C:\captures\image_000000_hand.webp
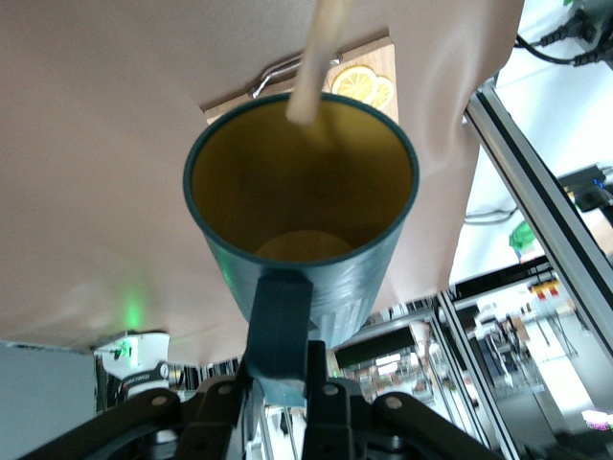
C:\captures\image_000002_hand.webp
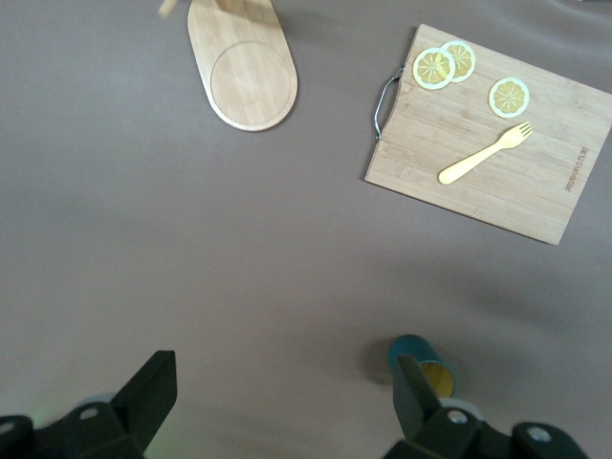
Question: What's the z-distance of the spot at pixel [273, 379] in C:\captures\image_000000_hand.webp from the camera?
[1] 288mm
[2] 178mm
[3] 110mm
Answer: [3]

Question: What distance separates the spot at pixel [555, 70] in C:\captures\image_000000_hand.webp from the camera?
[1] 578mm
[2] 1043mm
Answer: [1]

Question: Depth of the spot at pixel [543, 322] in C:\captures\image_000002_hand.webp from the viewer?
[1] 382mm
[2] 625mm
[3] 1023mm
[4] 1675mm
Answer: [2]

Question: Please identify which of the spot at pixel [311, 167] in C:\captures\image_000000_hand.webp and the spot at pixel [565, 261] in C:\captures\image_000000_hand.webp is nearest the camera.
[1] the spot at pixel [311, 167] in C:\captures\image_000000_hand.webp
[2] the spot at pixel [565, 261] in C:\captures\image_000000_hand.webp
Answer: [1]

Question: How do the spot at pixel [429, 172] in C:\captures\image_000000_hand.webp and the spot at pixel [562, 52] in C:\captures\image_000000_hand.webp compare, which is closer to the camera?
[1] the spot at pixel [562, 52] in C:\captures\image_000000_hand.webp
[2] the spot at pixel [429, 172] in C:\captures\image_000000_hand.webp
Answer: [1]

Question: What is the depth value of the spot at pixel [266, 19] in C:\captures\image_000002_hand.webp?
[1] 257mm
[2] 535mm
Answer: [2]

